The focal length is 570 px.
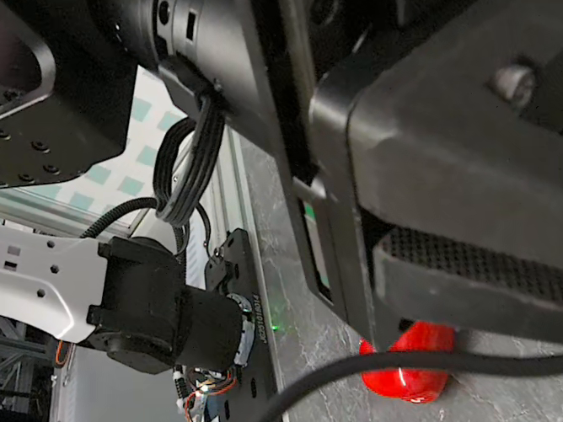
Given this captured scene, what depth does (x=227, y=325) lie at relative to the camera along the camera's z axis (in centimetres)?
46.5

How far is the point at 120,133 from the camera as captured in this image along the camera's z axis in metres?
0.184

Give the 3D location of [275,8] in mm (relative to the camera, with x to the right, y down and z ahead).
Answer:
(-2, -29, 89)

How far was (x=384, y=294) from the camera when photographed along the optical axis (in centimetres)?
11.0

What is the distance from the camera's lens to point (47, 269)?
372 mm

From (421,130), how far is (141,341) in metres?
0.361

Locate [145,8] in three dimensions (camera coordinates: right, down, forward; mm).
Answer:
(-37, -50, 149)

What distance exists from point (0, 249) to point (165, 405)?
294 millimetres

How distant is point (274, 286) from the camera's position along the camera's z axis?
49.4cm

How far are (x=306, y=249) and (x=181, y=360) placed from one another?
350mm

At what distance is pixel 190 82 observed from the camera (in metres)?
0.142

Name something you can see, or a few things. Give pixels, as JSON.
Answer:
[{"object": "thin black cable", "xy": [424, 359]}]

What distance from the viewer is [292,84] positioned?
98 mm

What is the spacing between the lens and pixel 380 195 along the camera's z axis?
0.297 feet
